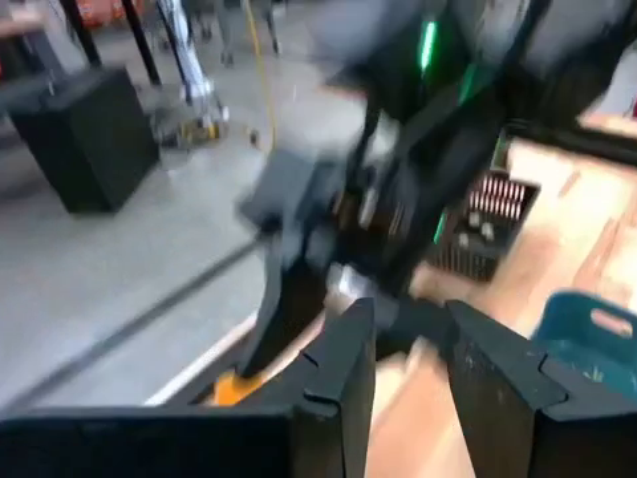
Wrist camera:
Turned upside down by a half turn, would the image show the black basket at column 487, row 239 in its left half?
Options: yes | no
yes
Sorting detections by x ascending, would the teal bin at column 616, row 347 come before or after an object sitting exactly at the image centre?
Options: after | before
after
